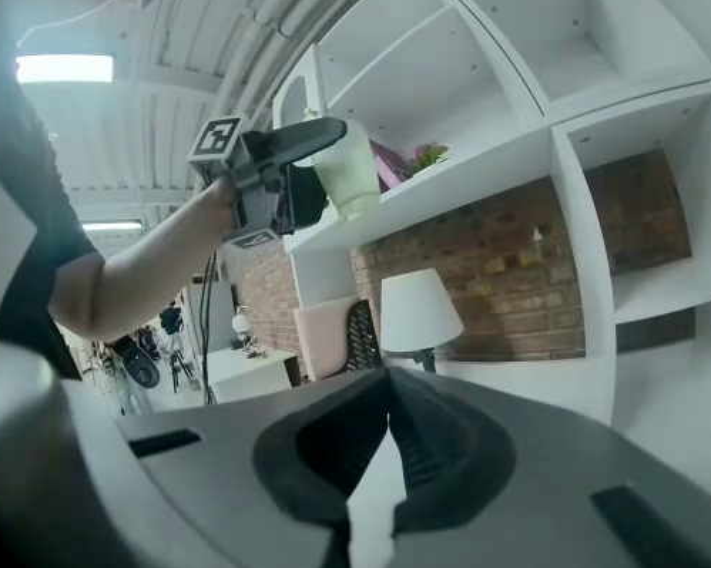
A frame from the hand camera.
Find the distance between the cup at pixel (348, 172) and the camera.
=> Roughly 9.0 inches
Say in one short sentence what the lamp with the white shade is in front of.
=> The lamp with the white shade is in front of a brick wall.
Looking at this photo, would you say point (489, 372) is nearer to the camera than point (523, 106)? Answer yes or no.
=> No
Along the viewing direction, how far away is point (284, 157)?
=> Roughly 8.0 inches
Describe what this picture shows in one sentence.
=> A person's arm works a dark gripper with black-and-white markers at a white shelving unit against a brick wall, while another gripper's jaws fill the foreground.
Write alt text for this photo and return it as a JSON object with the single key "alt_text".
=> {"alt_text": "Wrist-camera view of a person using a hand-held gripper on a pale green vessel at a white shelf, with a brick wall behind."}
Measure the straight-line distance from the white lamp at pixel (421, 309) to the cup at pixel (348, 172).
=> Roughly 12.7 inches
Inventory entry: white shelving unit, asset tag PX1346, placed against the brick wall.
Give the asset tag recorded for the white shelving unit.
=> PX1346
